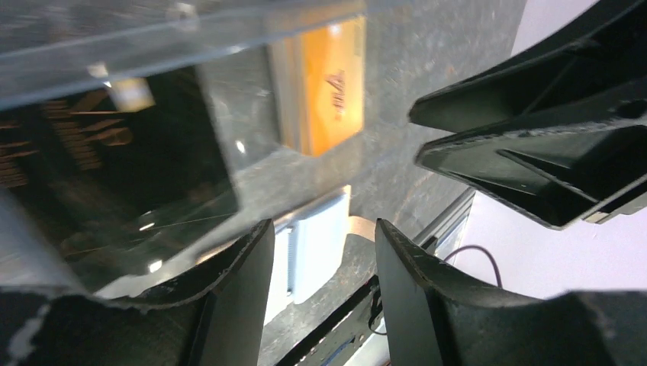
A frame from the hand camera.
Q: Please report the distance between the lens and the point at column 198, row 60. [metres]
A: Roughly 0.167 m from the viewpoint.
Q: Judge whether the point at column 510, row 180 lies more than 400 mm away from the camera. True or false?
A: false
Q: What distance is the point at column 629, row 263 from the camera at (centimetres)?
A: Its depth is about 59.9 cm.
